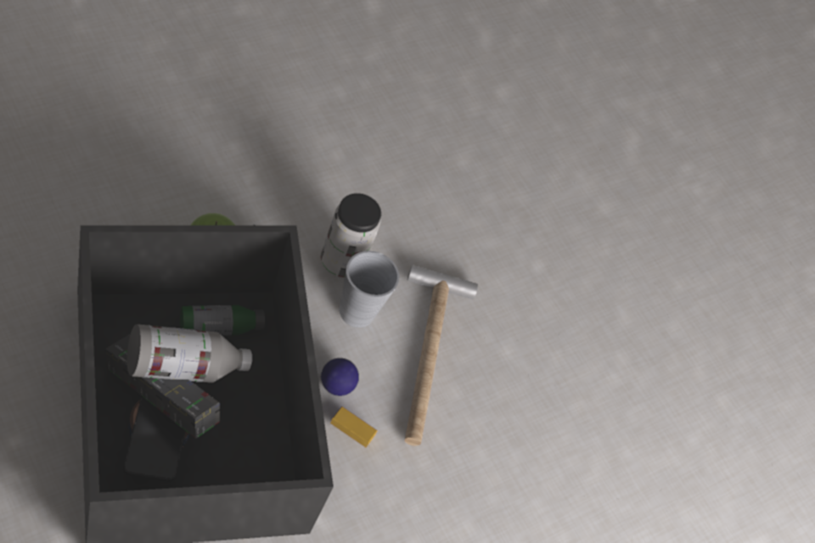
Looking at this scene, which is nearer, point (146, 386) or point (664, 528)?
point (146, 386)

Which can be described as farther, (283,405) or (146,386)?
(283,405)

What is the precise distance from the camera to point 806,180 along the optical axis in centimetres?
231.0

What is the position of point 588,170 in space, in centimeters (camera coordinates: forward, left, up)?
(218.8, -32.2, 17.9)

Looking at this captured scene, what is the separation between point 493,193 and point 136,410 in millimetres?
739

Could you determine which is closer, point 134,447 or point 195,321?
point 134,447

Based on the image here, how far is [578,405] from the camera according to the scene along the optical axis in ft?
6.299

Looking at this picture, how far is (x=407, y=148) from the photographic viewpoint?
6.934 ft

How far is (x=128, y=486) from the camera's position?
5.478 ft

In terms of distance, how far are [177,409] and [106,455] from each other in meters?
0.134

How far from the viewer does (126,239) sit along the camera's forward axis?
1.703 meters

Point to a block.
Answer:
(353,427)

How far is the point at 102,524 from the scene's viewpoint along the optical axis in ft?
5.062

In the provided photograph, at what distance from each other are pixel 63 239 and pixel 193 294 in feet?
0.697

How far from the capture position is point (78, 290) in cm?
176.5

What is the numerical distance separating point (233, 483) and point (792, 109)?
1360mm

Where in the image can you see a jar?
(351, 232)

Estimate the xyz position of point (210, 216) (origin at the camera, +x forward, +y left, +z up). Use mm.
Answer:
(1854, 296, 83)

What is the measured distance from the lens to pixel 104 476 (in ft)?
5.476
